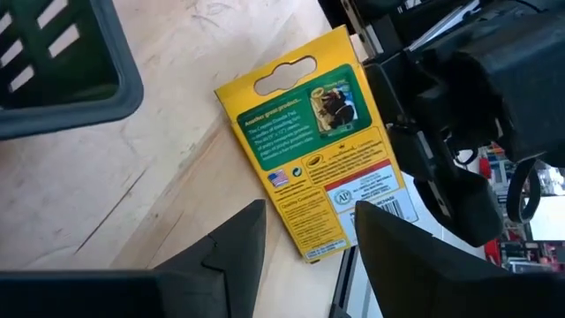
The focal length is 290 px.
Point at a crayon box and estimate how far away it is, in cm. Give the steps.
Location: (313, 151)
Edges: (257, 176), (381, 122)
Apparent span = sqrt((381 - 257)^2 + (176 - 122)^2) = 135 px
True span ≈ 7.1 cm
Depth = focal length * true span / apparent span = 290 * 7.1 / 135 = 15.3 cm
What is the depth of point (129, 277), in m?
0.035
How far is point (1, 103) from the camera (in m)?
0.081
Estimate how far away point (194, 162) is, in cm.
13.2
